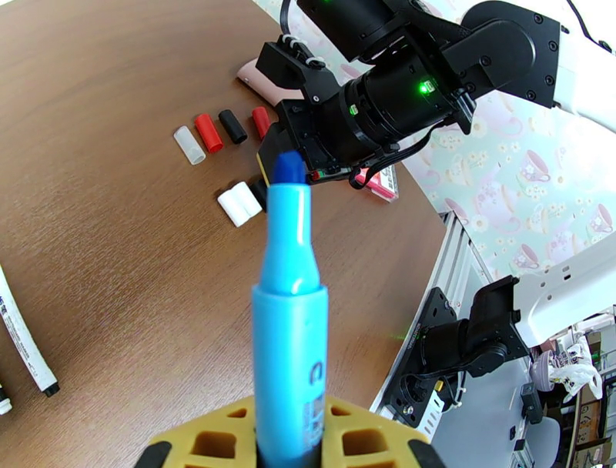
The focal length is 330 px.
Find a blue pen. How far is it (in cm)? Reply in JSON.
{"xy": [289, 296], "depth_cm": 5.2}
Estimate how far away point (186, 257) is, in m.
0.25
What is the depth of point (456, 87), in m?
0.16
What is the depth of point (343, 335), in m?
0.31
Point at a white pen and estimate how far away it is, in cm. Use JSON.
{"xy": [35, 362], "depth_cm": 14.3}
